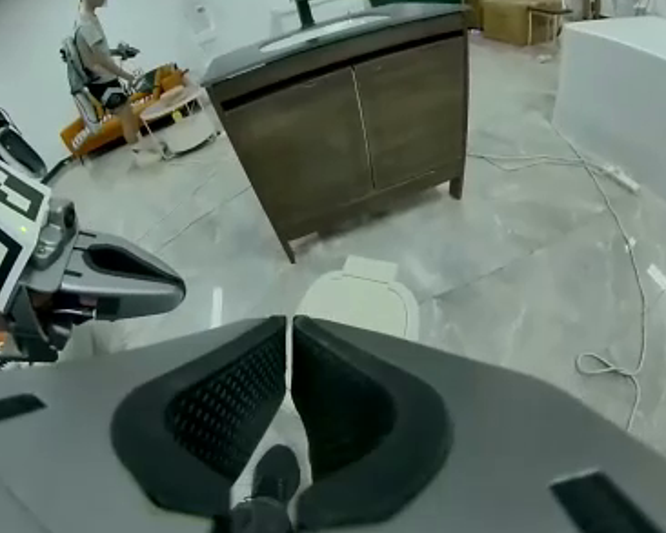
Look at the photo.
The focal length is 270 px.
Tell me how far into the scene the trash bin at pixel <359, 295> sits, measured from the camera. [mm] The trash bin at pixel <359, 295> sits about 530mm away.
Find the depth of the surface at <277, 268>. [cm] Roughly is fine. I'd say 112cm.
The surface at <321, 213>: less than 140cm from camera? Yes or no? Yes.
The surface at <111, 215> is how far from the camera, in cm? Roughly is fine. Its depth is about 162cm.
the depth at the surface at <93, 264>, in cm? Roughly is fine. 18cm, roughly.
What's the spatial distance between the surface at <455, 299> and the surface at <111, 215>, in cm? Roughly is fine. Somewhere around 217cm.
